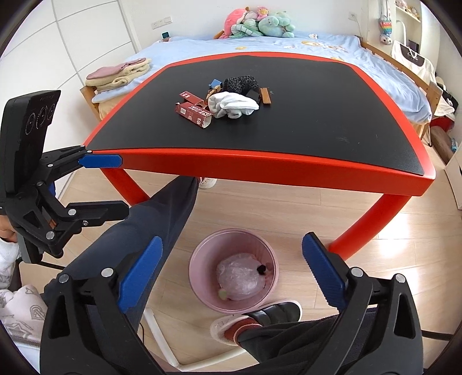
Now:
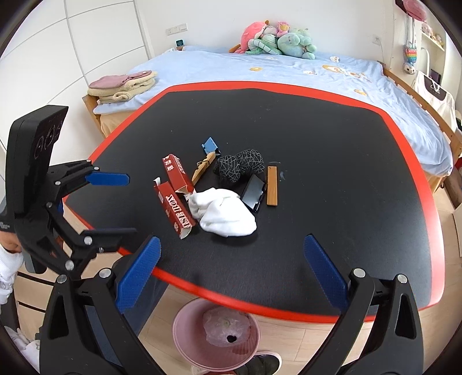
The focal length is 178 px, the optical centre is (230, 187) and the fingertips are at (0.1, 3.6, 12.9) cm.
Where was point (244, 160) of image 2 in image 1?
[243, 79]
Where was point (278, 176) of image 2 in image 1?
[269, 93]
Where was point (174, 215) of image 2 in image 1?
[197, 113]
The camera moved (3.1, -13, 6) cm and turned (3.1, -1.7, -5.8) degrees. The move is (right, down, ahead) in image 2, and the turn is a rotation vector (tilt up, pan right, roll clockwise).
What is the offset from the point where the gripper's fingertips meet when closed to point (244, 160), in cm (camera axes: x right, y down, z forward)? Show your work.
Same point in image 1: (243, 79)
Lens distortion: too large to triangulate
Estimated depth ≈ 20.3 cm
Right of the camera = (x - centre x) * depth / focal length = (244 - 230) * 20.3 / 178 = 1.6 cm
Down from the camera = (y - centre y) * depth / focal length = (160 - 187) * 20.3 / 178 = -3.1 cm
From the fingertips = (right, down, depth) - fingertips = (1.6, -3.1, 20.3) - (0.1, 3.6, 12.9) = (1.5, -6.7, 7.4) cm
Would the fingertips close on that exact spot? no
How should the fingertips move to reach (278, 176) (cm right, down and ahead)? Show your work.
Same point in image 1: (269, 93)
Lens distortion: too large to triangulate
Estimated depth ≈ 22.5 cm
Right of the camera = (x - centre x) * depth / focal length = (278 - 230) * 22.5 / 178 = 6.1 cm
Down from the camera = (y - centre y) * depth / focal length = (176 - 187) * 22.5 / 178 = -1.4 cm
From the fingertips = (right, down, depth) - fingertips = (6.1, -1.4, 22.5) - (0.1, 3.6, 12.9) = (6.0, -5.0, 9.6) cm
Would the fingertips close on that exact spot? no
